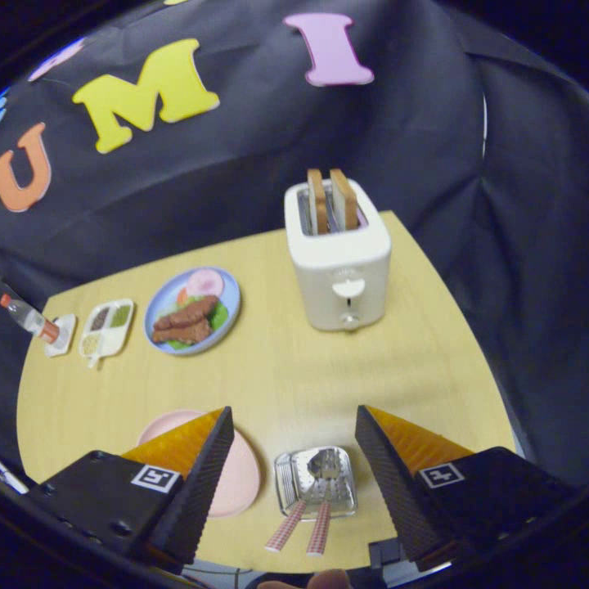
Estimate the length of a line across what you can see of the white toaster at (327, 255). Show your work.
Actual size ≈ 11.3 cm
Endpoints: (292, 261), (390, 247)
Size in the image = √((390 − 292)² + (261 − 247)²) = 99 px
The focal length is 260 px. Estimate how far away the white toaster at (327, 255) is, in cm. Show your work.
Distance = focal length × actual size / size in the image = 260 × 11.3 / 99 = 29.7 cm
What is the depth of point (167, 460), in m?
0.076
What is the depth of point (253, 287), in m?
0.500
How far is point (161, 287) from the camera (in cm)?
49.0
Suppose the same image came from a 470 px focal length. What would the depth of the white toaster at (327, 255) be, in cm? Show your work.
Distance = focal length × actual size / size in the image = 470 × 11.3 / 99 = 53.6 cm
